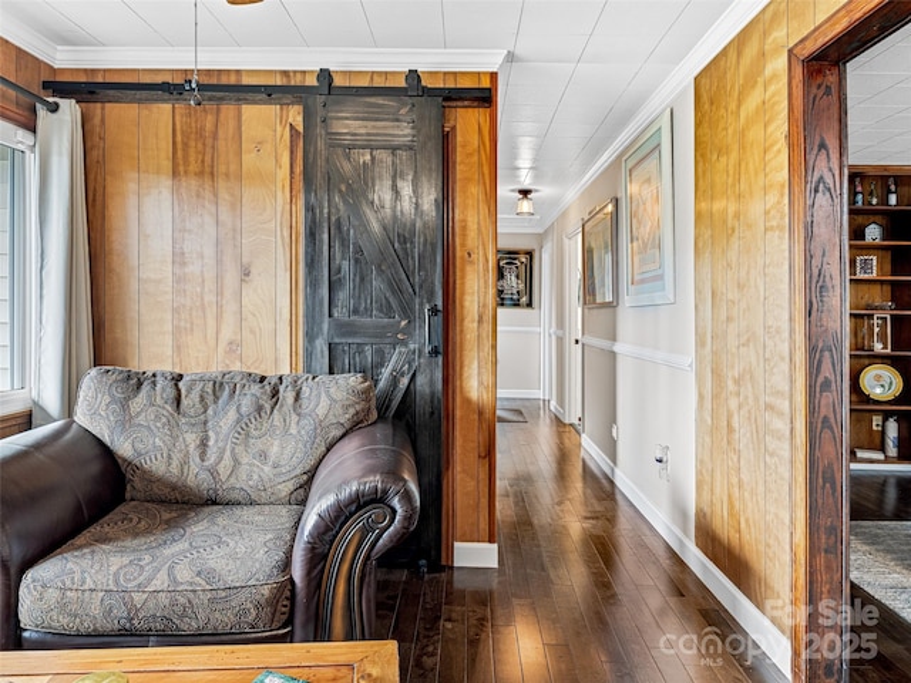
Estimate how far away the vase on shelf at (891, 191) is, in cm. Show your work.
Opposite edges: (892, 176), (891, 206)
True span ≈ 24.2 cm
Apparent span = √((892 − 891)² + (206 − 176)²) = 30 px
Focal length ≈ 660 px
Distance = focal length × true span / apparent span = 660 × 24.2 / 30 = 532.4 cm
